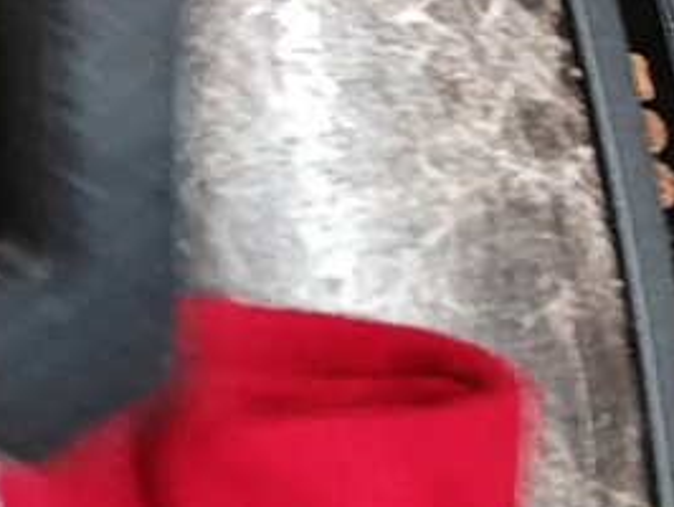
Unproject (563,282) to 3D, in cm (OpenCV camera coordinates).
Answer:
(3.1, 0.4, 11.5)

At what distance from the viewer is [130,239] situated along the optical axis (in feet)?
0.191

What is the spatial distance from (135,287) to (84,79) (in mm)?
15

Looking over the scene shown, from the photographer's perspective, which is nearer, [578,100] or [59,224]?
[59,224]

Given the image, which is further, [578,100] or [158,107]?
[578,100]

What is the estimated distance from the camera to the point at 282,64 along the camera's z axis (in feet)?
0.357

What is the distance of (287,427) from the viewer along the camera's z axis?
0.074 metres

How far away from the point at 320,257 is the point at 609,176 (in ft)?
0.146

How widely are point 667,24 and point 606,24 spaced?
0.041 ft

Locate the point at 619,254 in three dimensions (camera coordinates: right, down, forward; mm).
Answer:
(40, 0, 119)

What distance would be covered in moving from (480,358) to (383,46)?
0.049 meters

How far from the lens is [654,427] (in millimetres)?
116

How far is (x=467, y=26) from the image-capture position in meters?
0.117

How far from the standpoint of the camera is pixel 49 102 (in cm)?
5.4

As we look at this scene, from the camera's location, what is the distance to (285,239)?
105 mm

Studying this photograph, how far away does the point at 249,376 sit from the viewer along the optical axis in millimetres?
83

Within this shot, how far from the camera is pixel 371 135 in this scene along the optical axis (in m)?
0.111

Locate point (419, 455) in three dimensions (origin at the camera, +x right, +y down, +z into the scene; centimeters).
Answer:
(0.7, 1.7, 7.3)

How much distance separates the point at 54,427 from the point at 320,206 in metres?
0.053

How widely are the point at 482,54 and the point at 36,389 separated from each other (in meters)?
0.080

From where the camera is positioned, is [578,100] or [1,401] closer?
[1,401]
